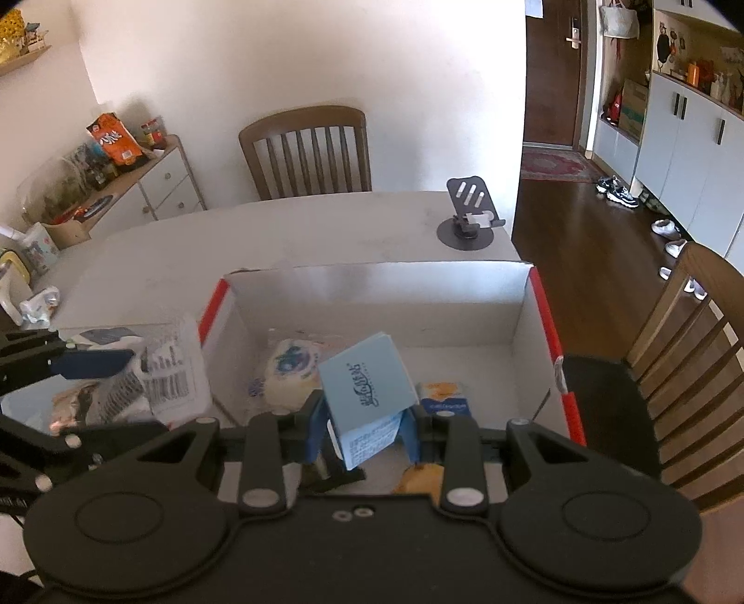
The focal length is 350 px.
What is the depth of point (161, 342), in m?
0.17
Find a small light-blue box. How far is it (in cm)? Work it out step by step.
Pixel: (368, 386)
Opposite edges: (331, 416), (410, 380)
Apparent size = sqrt((410 - 331)^2 + (416 - 380)^2) = 87 px
True size: about 3.0 cm
Depth = focal length * true size / apparent size = 350 * 3.0 / 87 = 12.1 cm
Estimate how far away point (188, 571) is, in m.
0.03
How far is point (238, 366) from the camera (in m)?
0.32
